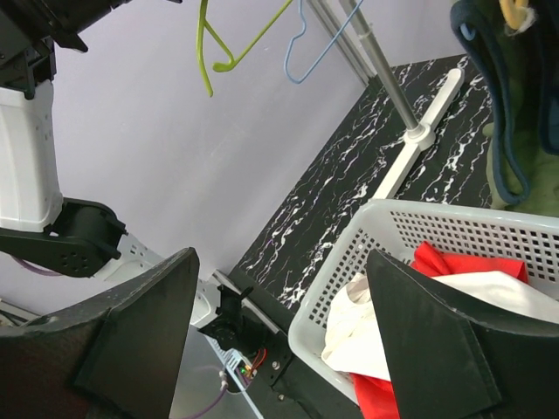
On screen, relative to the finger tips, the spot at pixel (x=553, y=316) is lower.
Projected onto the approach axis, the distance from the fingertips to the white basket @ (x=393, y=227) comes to 24.9 centimetres.
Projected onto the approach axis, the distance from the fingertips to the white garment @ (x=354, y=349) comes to 5.4 centimetres.
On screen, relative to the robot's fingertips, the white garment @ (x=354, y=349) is lower.
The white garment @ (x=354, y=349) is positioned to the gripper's right.
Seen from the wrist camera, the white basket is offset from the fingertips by 17.7 centimetres right.
